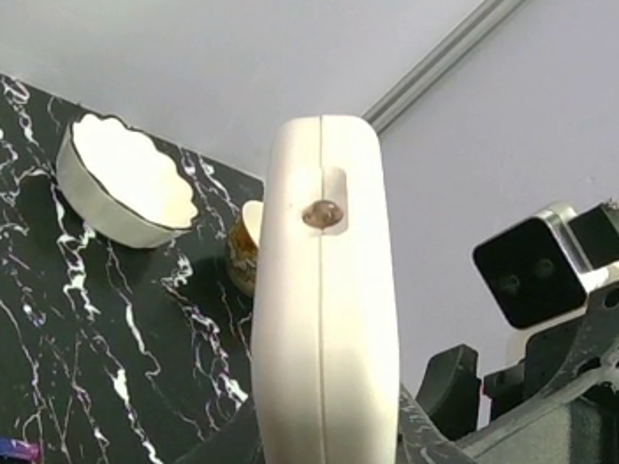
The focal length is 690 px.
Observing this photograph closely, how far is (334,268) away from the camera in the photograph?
8.1 cm

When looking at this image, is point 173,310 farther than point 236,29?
No

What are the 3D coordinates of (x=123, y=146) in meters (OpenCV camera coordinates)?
(-0.173, -0.078, 0.662)

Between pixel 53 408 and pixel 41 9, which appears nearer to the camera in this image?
pixel 53 408

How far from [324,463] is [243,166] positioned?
2.876 feet

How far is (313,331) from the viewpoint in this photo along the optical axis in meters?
0.076

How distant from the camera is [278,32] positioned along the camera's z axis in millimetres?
788

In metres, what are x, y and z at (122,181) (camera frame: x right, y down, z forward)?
(-0.167, -0.043, 0.630)

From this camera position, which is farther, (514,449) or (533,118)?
(533,118)

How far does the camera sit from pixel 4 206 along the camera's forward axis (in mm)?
547

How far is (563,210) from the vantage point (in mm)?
270

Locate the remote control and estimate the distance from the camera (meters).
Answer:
[324,319], 0.076 meters

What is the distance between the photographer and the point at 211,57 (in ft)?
2.552

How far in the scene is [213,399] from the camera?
56.9 centimetres

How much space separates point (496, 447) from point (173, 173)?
0.573m

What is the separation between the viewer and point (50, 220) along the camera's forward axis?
576 mm

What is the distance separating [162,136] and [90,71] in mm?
134

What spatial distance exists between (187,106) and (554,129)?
43.5 centimetres
